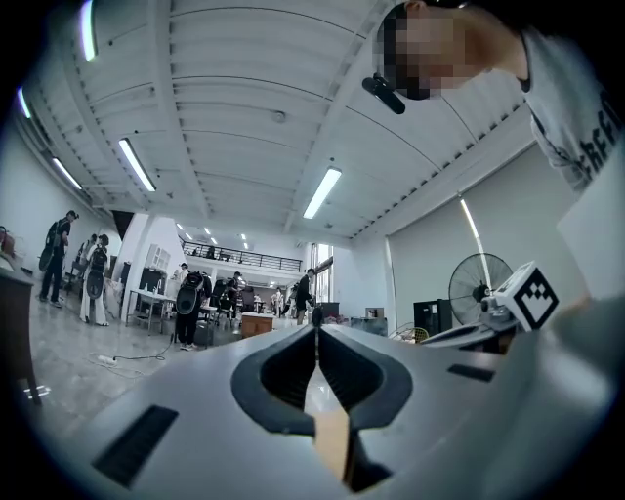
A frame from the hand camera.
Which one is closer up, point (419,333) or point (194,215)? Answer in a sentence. Point (419,333) is closer to the camera.
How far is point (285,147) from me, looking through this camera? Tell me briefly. Somewhere near 1.69 metres.
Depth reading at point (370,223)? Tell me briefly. Maybe 3.35 metres.
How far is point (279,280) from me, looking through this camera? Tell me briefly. Depth: 6.05 metres.
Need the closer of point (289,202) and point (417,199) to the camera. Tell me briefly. Looks like point (417,199).
